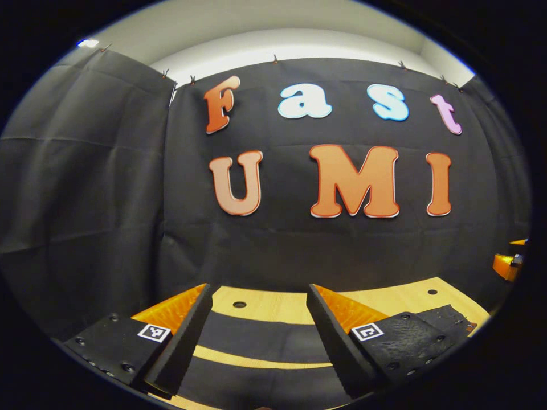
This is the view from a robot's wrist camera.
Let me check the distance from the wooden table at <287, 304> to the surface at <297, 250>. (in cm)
23.2 centimetres

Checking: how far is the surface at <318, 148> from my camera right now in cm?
58.8 centimetres

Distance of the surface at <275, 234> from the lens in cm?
67.8 centimetres

